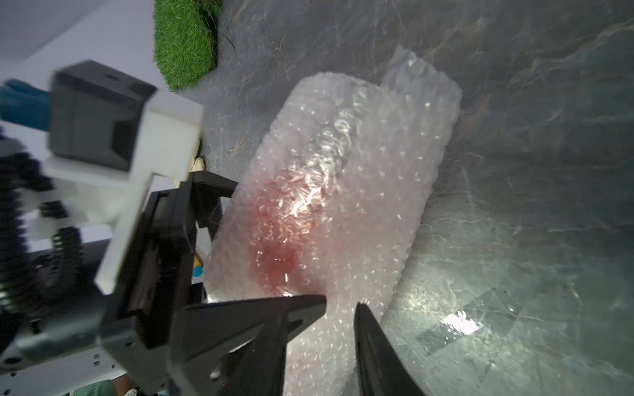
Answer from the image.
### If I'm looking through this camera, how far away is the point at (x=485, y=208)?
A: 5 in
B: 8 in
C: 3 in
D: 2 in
A

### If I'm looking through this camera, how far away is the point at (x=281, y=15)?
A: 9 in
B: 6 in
A

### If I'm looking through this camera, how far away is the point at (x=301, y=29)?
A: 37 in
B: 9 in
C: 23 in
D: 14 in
B

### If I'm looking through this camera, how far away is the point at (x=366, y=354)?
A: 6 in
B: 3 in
B

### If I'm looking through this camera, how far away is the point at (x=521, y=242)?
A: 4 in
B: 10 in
A

